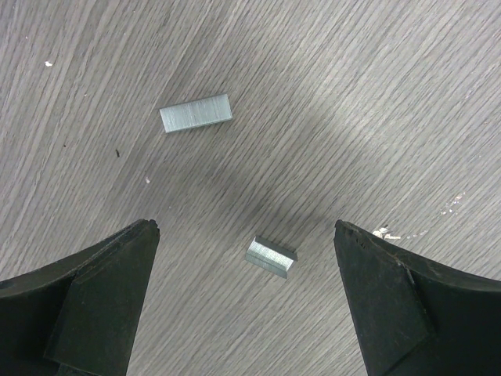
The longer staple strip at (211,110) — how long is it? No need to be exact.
around 3 cm
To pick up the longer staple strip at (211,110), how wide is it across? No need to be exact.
around 1 cm
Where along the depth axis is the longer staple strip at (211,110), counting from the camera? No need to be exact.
around 15 cm
